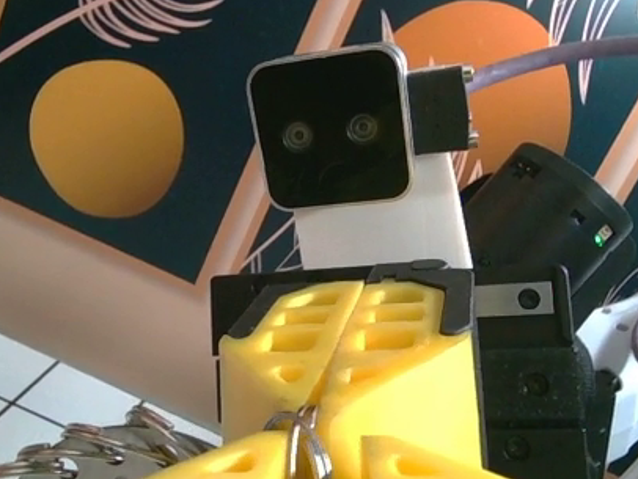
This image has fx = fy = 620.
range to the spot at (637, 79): 65.1 cm
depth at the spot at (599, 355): 30.7 cm
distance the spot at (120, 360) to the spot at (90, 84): 32.1 cm
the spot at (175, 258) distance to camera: 72.6 cm
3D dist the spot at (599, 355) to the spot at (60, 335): 61.9 cm
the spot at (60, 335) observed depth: 73.3 cm
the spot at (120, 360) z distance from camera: 73.6 cm
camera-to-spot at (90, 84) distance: 68.3 cm
